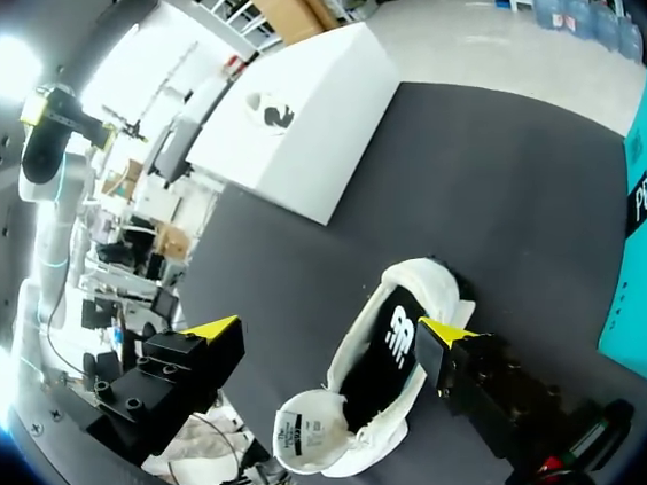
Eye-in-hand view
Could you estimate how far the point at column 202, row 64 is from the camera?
About 296 cm from the camera.
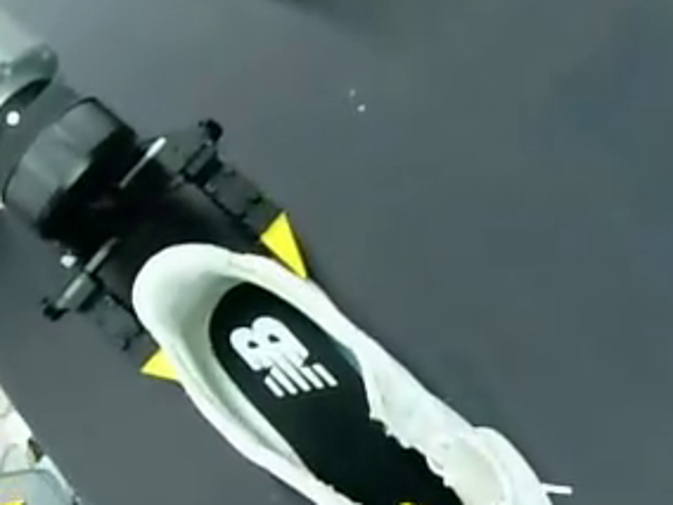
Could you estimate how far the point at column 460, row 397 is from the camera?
About 29 cm from the camera.
